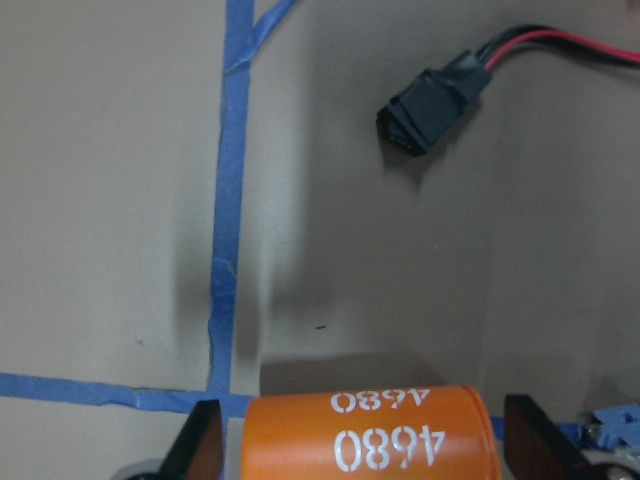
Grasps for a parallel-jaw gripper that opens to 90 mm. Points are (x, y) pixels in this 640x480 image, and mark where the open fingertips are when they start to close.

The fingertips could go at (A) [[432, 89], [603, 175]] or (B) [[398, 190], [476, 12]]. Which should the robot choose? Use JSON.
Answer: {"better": "B", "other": "finger_hits_object"}

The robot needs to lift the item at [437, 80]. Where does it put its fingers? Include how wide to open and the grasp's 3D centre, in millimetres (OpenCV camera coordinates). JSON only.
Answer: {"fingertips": [[385, 59], [472, 144]], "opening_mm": 43, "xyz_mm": [38, -49, 164]}

